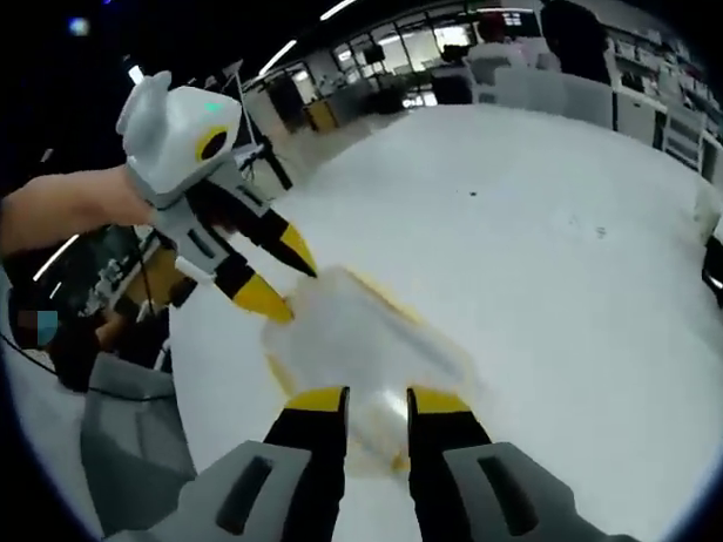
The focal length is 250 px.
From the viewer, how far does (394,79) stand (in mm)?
3848

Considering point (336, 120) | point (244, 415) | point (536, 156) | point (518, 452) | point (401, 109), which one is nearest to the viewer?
point (518, 452)

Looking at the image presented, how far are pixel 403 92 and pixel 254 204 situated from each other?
527.8cm

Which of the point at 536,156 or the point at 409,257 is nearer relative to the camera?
the point at 409,257

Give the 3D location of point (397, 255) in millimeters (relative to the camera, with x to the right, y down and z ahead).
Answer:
(47, -21, 327)

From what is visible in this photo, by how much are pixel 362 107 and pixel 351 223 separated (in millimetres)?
5051

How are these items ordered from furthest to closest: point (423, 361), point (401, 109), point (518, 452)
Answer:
point (401, 109), point (423, 361), point (518, 452)

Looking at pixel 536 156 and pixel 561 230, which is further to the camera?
pixel 536 156

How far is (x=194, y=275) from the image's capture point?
0.140 meters

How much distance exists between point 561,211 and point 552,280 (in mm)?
135

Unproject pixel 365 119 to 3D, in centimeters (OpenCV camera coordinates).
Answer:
(4.4, -295.8, 420.0)

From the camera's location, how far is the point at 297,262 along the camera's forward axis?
0.676 ft

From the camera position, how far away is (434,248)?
30.9 centimetres

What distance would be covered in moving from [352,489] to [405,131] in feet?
2.722

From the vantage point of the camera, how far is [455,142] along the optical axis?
515mm

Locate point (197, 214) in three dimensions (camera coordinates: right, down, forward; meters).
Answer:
(-0.117, -0.041, 0.147)

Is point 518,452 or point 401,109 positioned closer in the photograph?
point 518,452

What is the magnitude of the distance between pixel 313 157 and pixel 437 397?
3.846 m

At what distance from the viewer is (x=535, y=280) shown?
0.222 metres

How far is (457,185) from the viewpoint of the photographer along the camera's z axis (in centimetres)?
38.5

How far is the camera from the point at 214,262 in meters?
0.145

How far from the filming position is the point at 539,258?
0.236 m

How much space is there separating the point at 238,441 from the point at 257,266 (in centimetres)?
31.3
